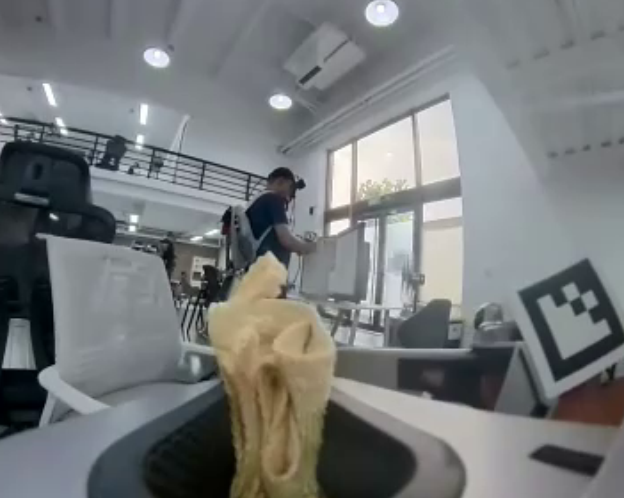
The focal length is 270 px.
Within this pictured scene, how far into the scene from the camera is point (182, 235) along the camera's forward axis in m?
5.701

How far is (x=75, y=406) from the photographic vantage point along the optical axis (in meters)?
0.309

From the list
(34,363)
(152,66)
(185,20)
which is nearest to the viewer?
(34,363)

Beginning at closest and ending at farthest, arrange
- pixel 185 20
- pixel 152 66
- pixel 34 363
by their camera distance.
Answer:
pixel 34 363 → pixel 185 20 → pixel 152 66

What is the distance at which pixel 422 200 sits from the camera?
4.592 meters

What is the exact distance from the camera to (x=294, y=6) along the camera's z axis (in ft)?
12.104

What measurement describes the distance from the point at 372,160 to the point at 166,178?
172.71 inches

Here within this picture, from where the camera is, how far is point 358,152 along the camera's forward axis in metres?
5.781

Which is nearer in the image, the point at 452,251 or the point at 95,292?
the point at 95,292

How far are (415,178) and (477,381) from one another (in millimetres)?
5101

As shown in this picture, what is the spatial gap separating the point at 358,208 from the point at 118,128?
18.656 ft

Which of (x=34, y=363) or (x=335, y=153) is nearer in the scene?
(x=34, y=363)

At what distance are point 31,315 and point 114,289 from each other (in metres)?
0.278

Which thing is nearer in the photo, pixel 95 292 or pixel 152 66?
pixel 95 292

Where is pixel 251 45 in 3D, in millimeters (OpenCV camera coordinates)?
(-1061, -4068, 4500)

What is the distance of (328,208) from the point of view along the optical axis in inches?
243.03

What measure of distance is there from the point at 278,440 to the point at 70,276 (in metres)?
0.724

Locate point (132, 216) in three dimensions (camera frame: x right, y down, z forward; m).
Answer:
(-3.861, -0.732, 5.000)

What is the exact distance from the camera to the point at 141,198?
4.581 m

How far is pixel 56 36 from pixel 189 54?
284.1 centimetres

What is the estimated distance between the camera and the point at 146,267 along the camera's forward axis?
80.5 cm

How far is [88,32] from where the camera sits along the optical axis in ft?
10.737

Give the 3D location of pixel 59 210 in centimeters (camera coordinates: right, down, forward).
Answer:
(-70.6, -11.2, 55.7)
